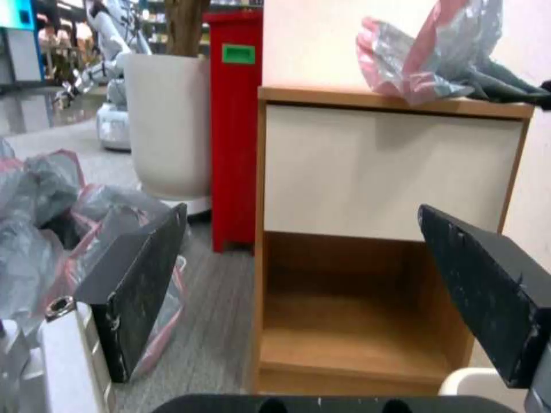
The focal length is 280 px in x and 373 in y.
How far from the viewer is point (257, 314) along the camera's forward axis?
0.496 metres

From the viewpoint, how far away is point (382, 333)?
0.599 meters

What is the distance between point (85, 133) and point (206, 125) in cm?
213.3

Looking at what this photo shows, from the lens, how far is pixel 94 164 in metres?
1.794

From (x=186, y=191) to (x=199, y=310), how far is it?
0.427 metres

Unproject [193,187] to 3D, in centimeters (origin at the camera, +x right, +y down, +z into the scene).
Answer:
(-30.9, -5.6, 106.3)

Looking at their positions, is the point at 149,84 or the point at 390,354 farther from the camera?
the point at 149,84

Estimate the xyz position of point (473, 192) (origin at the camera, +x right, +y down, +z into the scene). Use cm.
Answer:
(28.8, -1.7, 41.0)

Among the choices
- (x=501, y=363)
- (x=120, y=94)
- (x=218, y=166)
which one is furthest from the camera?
(x=120, y=94)

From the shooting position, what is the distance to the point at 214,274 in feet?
2.838

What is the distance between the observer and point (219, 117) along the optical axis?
0.869 m

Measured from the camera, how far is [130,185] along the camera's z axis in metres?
1.502

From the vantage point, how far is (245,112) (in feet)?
2.833

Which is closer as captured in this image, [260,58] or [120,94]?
[260,58]

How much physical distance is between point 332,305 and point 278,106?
412mm

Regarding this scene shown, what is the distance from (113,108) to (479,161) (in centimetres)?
229.0

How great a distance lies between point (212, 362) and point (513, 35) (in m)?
0.874

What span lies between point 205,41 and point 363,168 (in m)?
0.861

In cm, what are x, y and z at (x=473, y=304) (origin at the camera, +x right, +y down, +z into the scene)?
(6.5, 2.4, 9.3)

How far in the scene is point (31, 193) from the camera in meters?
0.713

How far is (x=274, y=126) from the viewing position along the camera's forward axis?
39.7cm

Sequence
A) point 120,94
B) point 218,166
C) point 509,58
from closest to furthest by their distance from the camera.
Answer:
point 509,58, point 218,166, point 120,94

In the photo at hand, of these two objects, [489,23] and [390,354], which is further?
[390,354]
